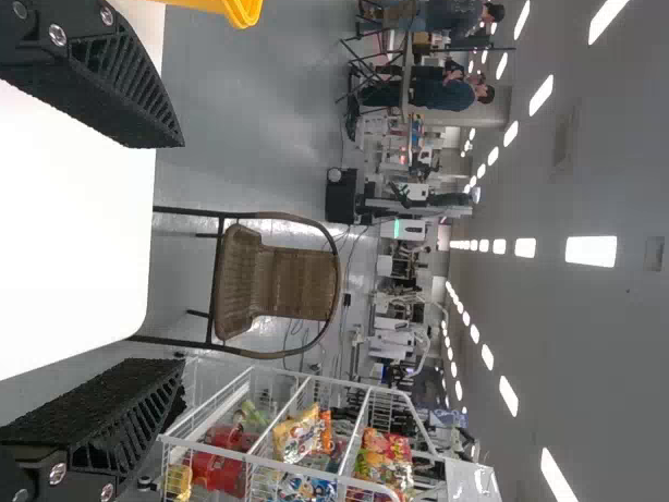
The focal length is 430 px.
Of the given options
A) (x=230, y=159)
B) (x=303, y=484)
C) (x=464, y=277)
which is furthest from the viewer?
(x=464, y=277)

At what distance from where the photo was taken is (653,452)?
289.0 centimetres

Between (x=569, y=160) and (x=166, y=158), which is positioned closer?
(x=166, y=158)

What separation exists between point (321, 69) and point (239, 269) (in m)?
2.947

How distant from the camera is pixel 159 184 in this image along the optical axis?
69.96 inches

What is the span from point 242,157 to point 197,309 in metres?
0.936

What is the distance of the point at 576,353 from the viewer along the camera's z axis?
4.286 m

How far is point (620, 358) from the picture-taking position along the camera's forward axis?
11.215 feet

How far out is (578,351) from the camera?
426.2 centimetres

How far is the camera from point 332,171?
457.7cm

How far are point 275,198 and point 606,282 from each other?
9.878 ft

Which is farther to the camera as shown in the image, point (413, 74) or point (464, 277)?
point (464, 277)

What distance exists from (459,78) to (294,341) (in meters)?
3.815

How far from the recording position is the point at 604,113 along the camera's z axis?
416.5 cm

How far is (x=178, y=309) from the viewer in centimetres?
200.6

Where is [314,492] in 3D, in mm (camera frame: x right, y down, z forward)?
(-65, 781, 1371)

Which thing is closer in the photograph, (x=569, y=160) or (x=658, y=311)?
(x=658, y=311)

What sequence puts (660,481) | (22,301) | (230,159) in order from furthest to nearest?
(660,481), (230,159), (22,301)

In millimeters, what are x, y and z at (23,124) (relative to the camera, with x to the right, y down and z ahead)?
(-308, -126, 421)

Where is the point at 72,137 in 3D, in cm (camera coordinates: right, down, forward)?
(-29.5, -12.8, 47.9)

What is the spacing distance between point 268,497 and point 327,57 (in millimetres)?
3880

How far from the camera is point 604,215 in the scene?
3.962 meters

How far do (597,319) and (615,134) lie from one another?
5.593ft
